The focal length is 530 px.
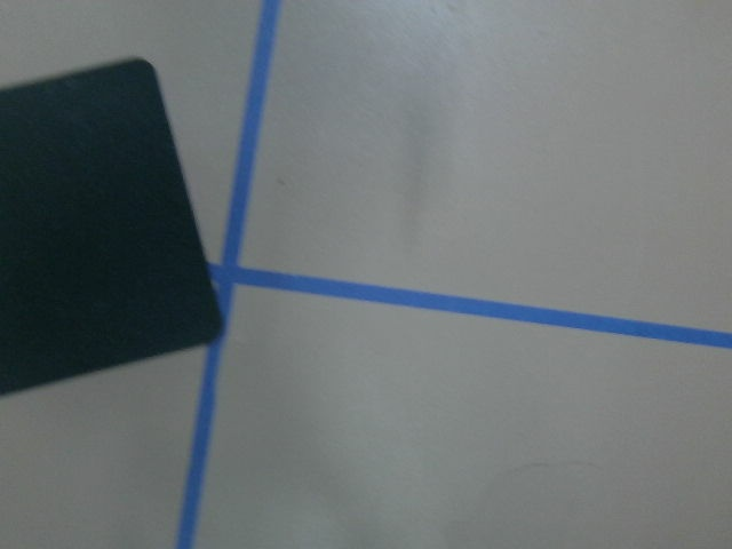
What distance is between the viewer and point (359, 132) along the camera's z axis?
0.302 meters

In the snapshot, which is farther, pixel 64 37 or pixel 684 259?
pixel 684 259

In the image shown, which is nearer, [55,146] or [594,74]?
[55,146]

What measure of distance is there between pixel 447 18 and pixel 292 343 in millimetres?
207

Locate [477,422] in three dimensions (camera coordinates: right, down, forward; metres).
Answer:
(0.068, 0.092, 0.323)

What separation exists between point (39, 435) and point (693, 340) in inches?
15.62

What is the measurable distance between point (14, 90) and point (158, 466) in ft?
0.730

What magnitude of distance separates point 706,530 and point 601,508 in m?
0.077

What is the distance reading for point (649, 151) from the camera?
31.8cm

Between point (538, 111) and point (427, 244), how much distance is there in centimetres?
10.2

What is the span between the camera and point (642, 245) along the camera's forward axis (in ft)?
1.060

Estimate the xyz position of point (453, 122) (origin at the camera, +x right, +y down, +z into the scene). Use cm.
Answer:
(5.1, -8.7, 30.6)

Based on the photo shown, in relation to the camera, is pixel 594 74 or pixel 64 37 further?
pixel 594 74

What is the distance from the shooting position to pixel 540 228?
1.036 feet

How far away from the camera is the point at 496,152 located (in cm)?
31.0

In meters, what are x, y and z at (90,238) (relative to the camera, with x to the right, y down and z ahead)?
(-0.152, -0.019, 0.292)

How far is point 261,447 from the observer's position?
31.2cm

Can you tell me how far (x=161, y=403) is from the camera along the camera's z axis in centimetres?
30.4

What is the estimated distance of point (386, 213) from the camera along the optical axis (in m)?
0.307

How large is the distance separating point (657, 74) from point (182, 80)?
0.277 meters

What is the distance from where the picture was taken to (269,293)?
12.00 inches
